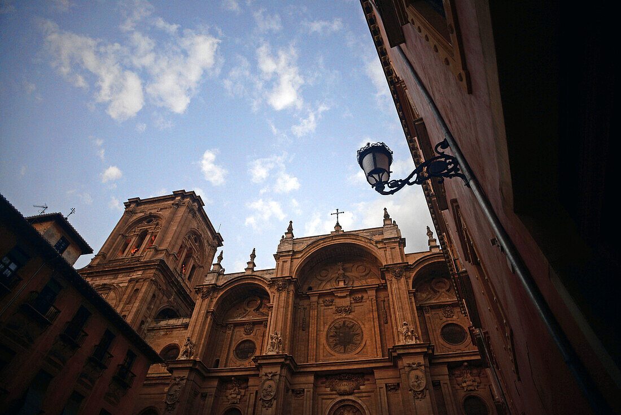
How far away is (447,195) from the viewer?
937 centimetres

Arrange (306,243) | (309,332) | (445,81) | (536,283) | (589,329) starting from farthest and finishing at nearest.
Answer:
(306,243) → (309,332) → (445,81) → (536,283) → (589,329)

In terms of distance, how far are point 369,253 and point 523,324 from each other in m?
22.6

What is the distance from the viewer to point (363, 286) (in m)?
24.5

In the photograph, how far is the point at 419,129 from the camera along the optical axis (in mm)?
9500

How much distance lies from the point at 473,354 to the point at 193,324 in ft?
59.6

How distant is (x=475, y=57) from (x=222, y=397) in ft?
77.4

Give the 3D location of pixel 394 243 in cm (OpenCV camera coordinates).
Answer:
(621, 270, 2525)

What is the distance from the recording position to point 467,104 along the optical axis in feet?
10.2

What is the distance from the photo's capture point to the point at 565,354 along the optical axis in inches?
82.4

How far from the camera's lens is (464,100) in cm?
319

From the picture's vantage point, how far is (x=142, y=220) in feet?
127

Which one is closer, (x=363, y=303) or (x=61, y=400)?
(x=61, y=400)

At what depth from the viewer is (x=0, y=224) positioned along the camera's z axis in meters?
13.1

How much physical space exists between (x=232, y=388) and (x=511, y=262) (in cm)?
2229

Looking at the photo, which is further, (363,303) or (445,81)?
(363,303)

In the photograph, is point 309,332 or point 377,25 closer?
point 377,25

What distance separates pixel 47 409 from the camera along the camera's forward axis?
44.6 feet

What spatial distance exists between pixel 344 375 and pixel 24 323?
15.9 m

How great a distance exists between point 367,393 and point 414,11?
784 inches

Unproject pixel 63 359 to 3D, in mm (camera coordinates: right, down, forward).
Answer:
(-10589, 6523, 14625)

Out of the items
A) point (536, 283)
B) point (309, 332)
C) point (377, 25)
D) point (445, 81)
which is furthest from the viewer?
point (309, 332)

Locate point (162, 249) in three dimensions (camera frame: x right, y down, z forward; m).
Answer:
(-14.51, 4.13, 33.53)
